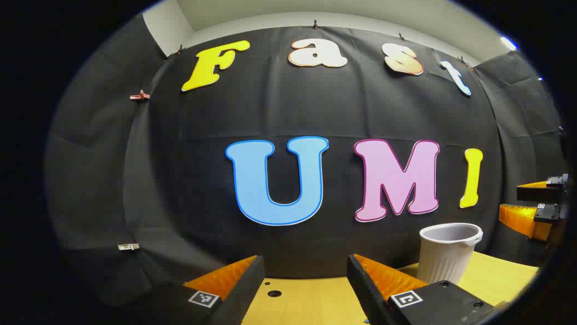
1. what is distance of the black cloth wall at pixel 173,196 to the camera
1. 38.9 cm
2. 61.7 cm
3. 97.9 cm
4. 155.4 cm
2
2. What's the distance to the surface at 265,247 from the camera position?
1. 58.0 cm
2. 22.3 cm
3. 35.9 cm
1
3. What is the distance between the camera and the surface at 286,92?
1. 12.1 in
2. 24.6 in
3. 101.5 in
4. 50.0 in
2
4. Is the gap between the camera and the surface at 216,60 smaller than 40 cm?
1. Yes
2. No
2
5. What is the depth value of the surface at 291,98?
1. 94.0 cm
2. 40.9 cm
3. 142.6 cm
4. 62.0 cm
4
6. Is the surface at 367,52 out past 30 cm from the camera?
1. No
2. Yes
2
